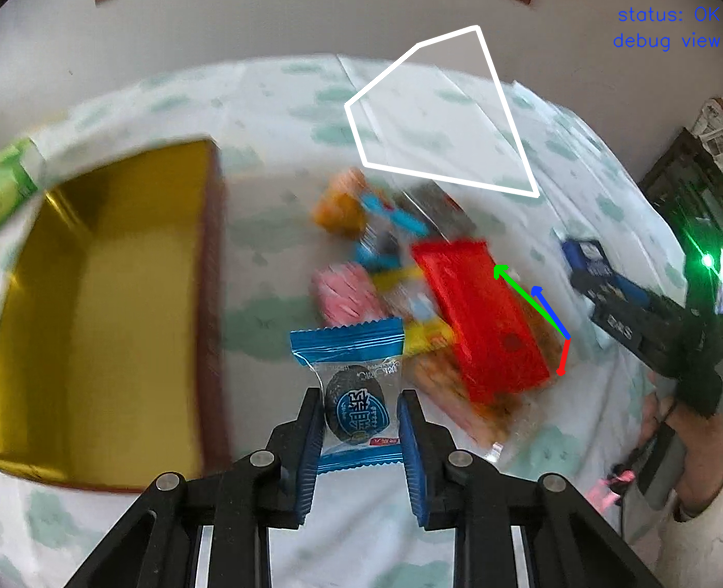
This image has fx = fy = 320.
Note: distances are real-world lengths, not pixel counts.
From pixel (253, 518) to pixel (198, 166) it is 25.3 centimetres.
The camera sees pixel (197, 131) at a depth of 28.3 centimetres.
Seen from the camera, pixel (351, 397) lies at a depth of 11.1 centimetres.
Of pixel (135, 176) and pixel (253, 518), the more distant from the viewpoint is pixel (135, 176).
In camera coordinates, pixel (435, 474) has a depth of 7.1 centimetres.
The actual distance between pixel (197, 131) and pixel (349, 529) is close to 38.1 centimetres.
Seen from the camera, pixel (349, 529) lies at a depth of 13.8 centimetres.
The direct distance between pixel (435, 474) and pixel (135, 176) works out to 28.6 centimetres.
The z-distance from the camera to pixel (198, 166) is 22.1 centimetres.
